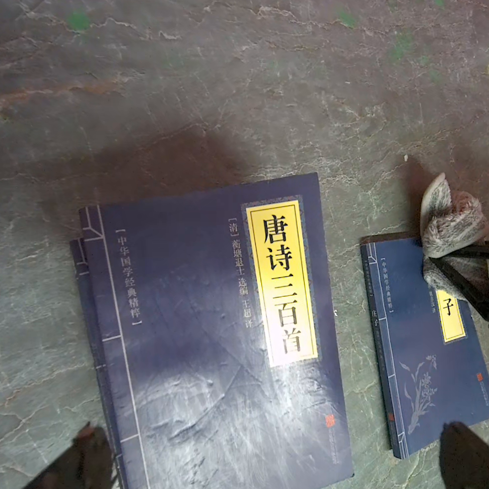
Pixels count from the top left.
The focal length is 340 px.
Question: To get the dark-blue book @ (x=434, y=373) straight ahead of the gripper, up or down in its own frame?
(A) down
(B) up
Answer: (A)

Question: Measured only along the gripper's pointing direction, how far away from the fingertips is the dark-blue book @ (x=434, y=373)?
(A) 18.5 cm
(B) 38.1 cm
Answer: (A)

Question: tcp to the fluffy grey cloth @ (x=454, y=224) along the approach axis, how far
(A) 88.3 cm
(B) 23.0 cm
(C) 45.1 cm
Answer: (B)

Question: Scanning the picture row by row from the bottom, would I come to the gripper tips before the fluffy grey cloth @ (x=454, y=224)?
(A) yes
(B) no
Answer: (A)

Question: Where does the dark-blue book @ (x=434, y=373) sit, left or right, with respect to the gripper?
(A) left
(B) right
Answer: (B)

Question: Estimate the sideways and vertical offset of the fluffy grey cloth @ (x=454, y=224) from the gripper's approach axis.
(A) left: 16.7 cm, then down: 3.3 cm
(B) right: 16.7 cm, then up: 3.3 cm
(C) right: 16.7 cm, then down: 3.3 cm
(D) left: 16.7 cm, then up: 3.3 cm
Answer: (C)

